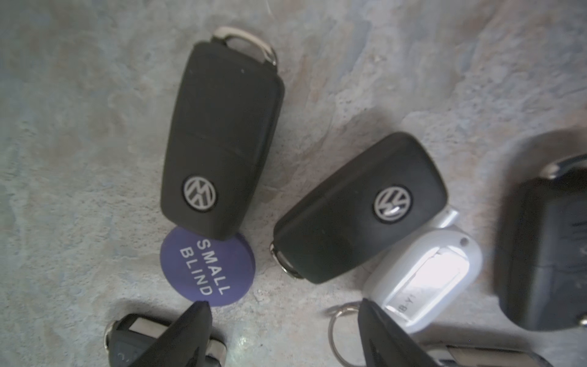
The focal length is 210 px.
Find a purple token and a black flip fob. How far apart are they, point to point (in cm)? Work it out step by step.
Purple token: at (208, 268), depth: about 9.8 cm
Black flip fob: at (384, 194), depth: about 7.0 cm
Difference across the image: about 7.7 cm
Depth difference = 9.8 - 7.0 = 2.8 cm
Distance = sqrt(difference across the image^2 + depth difference^2) = sqrt(7.7^2 + 2.8^2) = 8.2 cm
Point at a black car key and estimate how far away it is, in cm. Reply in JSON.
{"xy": [231, 88], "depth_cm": 6.3}
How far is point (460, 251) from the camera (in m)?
0.078
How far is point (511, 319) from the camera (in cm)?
9.0
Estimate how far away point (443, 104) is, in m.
0.074
